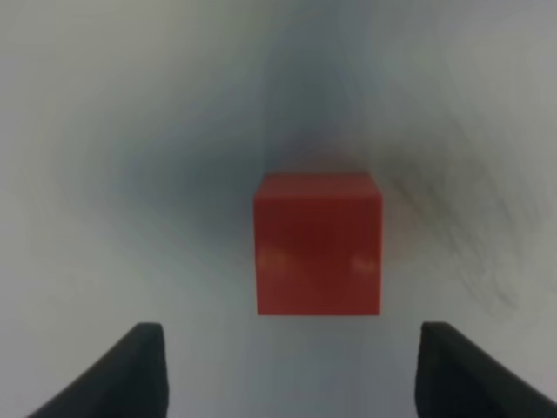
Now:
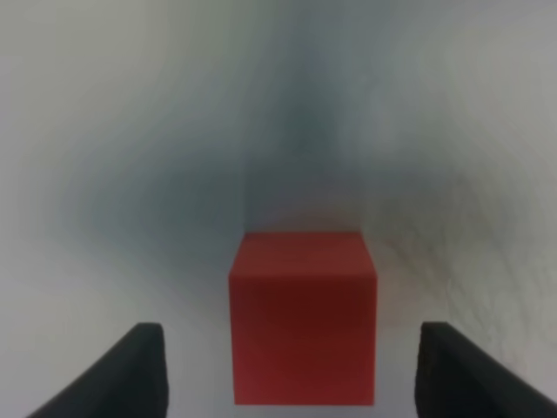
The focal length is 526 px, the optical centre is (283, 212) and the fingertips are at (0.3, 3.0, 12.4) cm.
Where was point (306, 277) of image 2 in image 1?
[321, 198]
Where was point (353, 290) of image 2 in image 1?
[361, 210]
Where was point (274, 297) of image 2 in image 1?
[293, 216]
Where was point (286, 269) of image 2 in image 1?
[303, 193]
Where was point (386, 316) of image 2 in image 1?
[391, 251]
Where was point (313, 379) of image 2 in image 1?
[326, 292]
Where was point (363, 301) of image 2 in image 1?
[370, 220]
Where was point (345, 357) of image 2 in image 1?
[354, 272]
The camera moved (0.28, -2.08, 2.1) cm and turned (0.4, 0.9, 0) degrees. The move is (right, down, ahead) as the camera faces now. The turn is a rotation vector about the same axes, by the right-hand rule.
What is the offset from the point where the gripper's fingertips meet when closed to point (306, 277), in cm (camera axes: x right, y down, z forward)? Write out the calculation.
In image 1: (321, 198)
Lens distortion: small
With the camera's turn undone = (321, 198) rotated by (-0.4, -0.9, 0) degrees = (313, 202)
Disparity in y = 202 − 277 = -75 px
Pixels from centre = 202 − 212 = -10 px
Depth = (focal length × move down − pixels from centre × move ahead) / disparity = (526 × (-2.08) − (-10) × 2.1) / (-75) = (-1094.08 − (-21)) / (-75) = -1073.08 / (-75) = 14.3 cm
Right of the camera = (x − centre x) × depth / focal length = (306 − 283) × 14.3 / 526 = 0.6 cm
Down from the camera = (y − centre y) × depth / focal length = (277 − 212) × 14.3 / 526 = 1.8 cm
Offset = (right, down, depth) − fingertips = (0.6, 1.8, 14.3) − (0.3, 3.0, 12.4) = (0.3, -1.2, 1.9) cm
If I closed now, would that point be between the fingertips? no
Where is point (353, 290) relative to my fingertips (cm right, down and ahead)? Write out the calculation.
In image 1: (361, 210)
Lens distortion: small
With the camera's turn undone = (361, 210) rotated by (-0.4, -0.9, 0) degrees = (353, 214)
Disparity in y = 214 − 290 = -76 px
Pixels from centre = 214 − 212 = 2 px
Depth = (focal length × move down − pixels from centre × move ahead) / disparity = (526 × (-2.08) − 2 × 2.1) / (-76) = (-1094.08 − 4.2) / (-76) = -1098.28 / (-76) = 14.5 cm
Right of the camera = (x − centre x) × depth / focal length = (353 − 283) × 14.5 / 526 = 1.9 cm
Down from the camera = (y − centre y) × depth / focal length = (290 − 212) × 14.5 / 526 = 2.2 cm
Offset = (right, down, depth) − fingertips = (1.9, 2.2, 14.5) − (0.3, 3.0, 12.4) = (1.6, -0.8, 2.1) cm
If I closed now, would that point be between the fingertips? no
